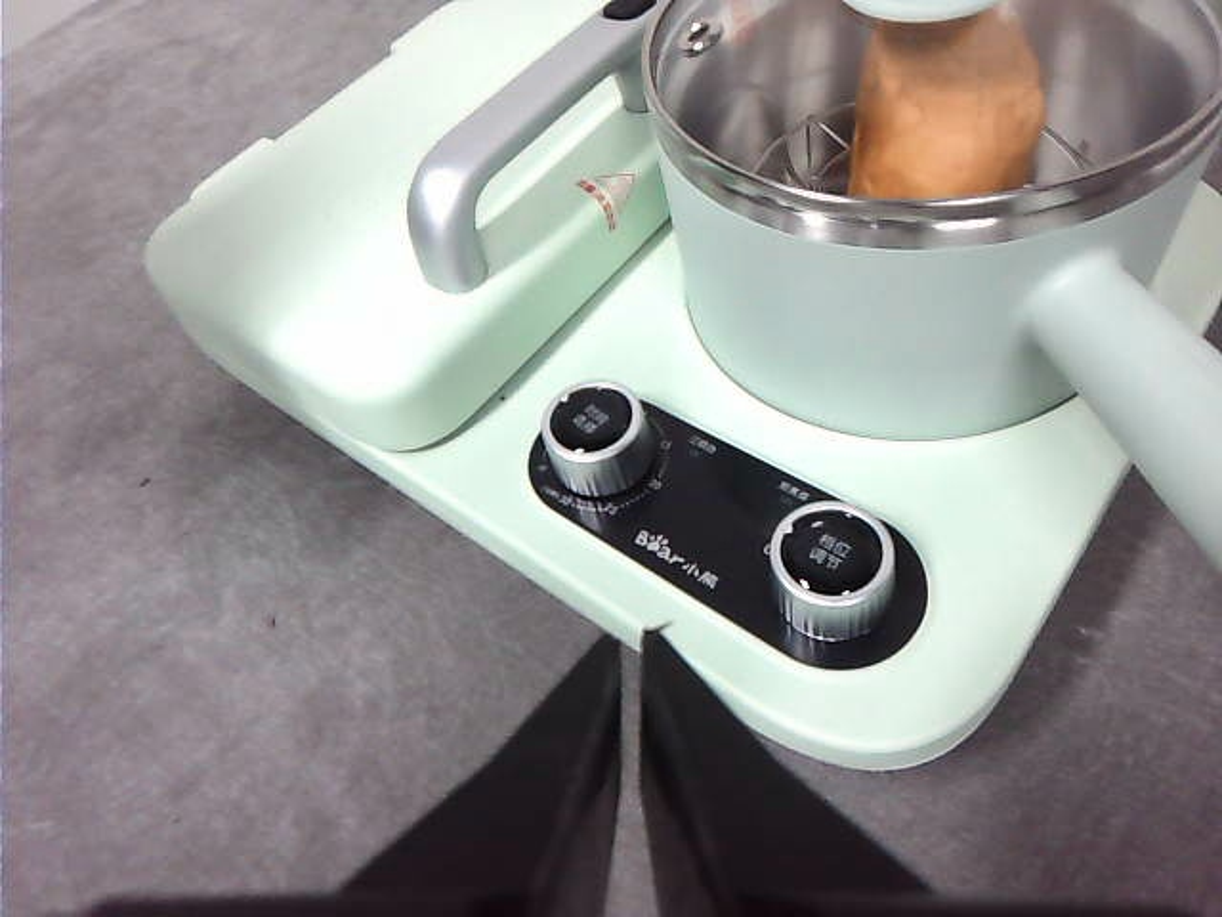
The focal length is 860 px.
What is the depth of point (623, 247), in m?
0.330
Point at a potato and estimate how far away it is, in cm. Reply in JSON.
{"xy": [949, 113], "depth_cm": 23.2}
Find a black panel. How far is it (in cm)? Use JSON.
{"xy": [716, 537], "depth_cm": 26.1}
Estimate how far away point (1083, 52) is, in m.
0.263
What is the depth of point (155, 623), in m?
0.348
